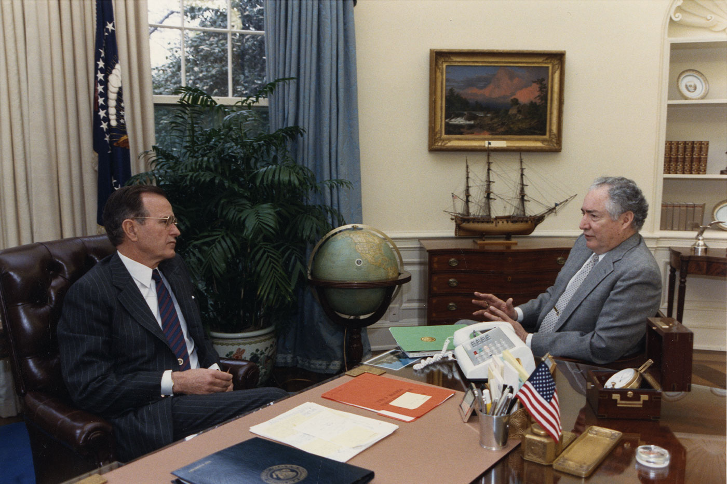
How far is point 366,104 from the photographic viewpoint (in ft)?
15.6

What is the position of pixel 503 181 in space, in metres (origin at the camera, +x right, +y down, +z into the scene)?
(1.29, -0.55, 4.97)

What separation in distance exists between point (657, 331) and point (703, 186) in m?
4.21

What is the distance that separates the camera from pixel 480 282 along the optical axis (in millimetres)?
4238

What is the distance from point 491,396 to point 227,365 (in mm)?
1468

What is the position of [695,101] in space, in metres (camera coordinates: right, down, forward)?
(3.00, -1.27, 4.91)

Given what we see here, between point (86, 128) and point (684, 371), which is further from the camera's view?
point (86, 128)

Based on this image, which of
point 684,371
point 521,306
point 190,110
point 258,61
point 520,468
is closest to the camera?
point 520,468

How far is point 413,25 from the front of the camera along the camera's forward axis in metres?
4.77

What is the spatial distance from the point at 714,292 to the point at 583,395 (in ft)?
13.2

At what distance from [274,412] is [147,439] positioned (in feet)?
2.31

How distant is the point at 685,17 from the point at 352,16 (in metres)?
3.10

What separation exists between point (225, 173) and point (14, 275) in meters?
1.70

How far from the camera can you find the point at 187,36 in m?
4.51

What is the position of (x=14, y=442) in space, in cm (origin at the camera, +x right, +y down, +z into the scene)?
(-212, 121, 329)

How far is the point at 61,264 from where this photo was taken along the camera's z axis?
235 cm

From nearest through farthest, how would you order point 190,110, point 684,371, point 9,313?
point 684,371
point 9,313
point 190,110

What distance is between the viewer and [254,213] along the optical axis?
3.44 m

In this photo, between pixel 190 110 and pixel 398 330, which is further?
pixel 190 110

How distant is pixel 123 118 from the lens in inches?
151

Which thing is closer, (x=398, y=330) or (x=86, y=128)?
(x=398, y=330)

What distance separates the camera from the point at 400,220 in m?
4.95

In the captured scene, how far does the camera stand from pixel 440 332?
236 cm
